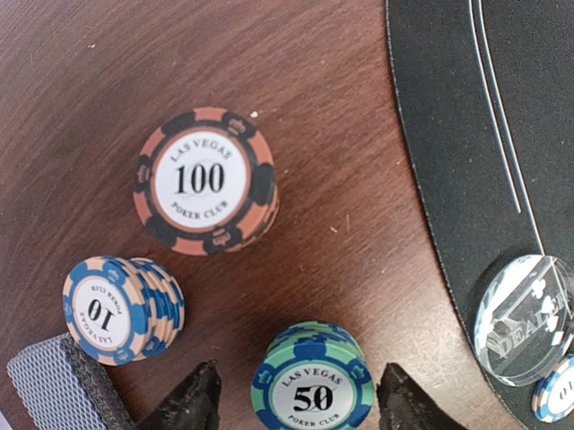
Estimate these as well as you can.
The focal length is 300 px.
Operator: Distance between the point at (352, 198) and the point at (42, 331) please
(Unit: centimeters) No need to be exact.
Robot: ~17 cm
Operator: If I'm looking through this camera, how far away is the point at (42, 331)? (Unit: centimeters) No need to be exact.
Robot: ~12 cm
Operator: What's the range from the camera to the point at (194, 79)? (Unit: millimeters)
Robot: ~118 mm
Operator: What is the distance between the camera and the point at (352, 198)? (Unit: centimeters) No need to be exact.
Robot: ~11 cm
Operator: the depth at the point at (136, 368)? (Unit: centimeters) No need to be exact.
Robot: ~12 cm
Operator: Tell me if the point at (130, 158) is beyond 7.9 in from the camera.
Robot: no
